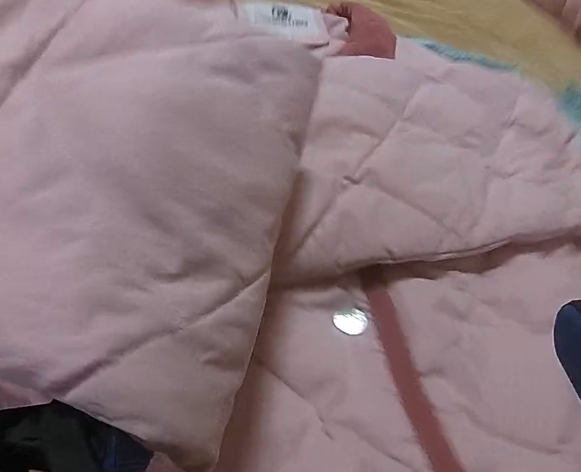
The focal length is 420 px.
Tell me which of the spot at pixel (227,462) and the spot at pixel (476,197) is more distant from the lens. Answer: the spot at pixel (476,197)
Does the gap between the lens and the spot at pixel (494,64) exceed 30 centimeters? Reply YES or NO. Answer: YES
Estimate, in the real 3D scene, the distance from the spot at pixel (570,394) to the spot at pixel (344,299). A rough figure will do. Answer: 13 centimeters
Checking: how far is the spot at pixel (344,299) from my camera right now? A rough figure will do. Answer: 20 centimeters
